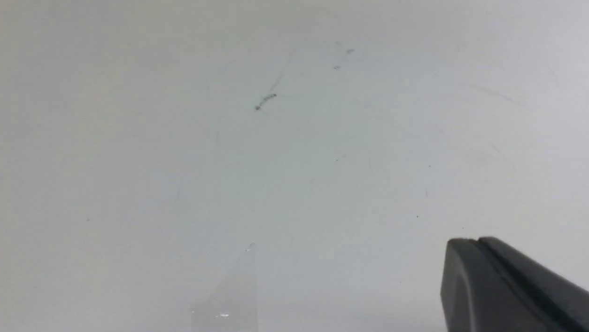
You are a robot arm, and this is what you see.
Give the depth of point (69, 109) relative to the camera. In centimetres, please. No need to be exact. Maybe 31 cm.
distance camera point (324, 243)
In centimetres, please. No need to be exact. The camera is 28 cm from point (324, 243).
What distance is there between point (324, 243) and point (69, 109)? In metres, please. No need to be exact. Approximately 0.21 m.
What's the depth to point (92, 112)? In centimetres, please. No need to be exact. 31 cm or so.
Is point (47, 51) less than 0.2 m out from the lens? Nope.
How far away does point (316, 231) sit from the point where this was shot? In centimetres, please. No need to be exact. 28 cm or so.
